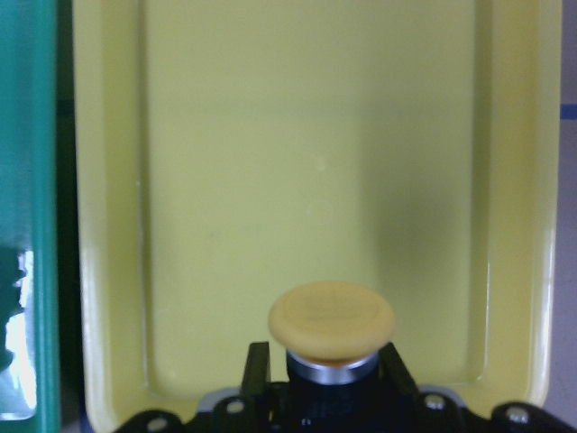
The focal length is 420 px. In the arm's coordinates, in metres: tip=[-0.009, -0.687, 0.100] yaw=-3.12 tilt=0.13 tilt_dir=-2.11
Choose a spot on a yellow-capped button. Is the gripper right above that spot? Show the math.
Yellow-capped button: at (329, 322)
Where the gripper would land: (298, 310)
Error right in the image ≈ 0.000 m
Error up in the image ≈ 0.023 m (measured in the arm's xy plane; from this camera angle, the point appears below the landing spot)
Image right, in the arm's axes = (cos(yaw), sin(yaw)) = (cos(-3.12), sin(-3.12)) = (-1.000, -0.022)
Image up, in the arm's axes = (-sin(yaw), cos(yaw)) = (0.022, -1.000)
Move = error right * image right + error up * image up = 0.000 * (-1.000, -0.022) + 0.023 * (0.022, -1.000) = (0.001, -0.023) m
Target = tip + move = (-0.009, -0.687) + (0.001, -0.023) = (-0.008, -0.710) m
Length of the move = sqrt(0.001^2 + (-0.023)^2) = 0.023 m
Lined up (within 0.02 m)? 0.023 >= 0.02, so no
